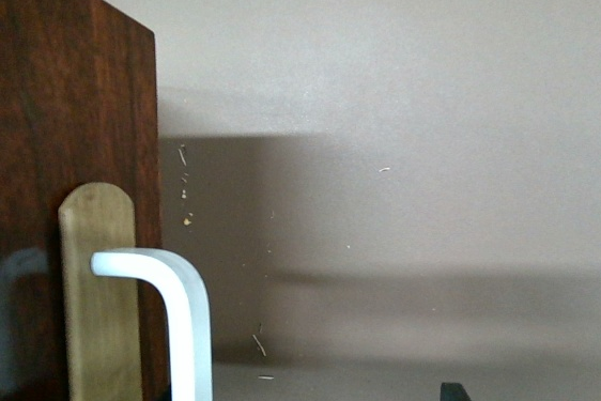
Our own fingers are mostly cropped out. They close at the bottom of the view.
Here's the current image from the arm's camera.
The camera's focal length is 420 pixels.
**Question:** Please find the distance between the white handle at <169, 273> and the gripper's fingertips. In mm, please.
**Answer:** 78

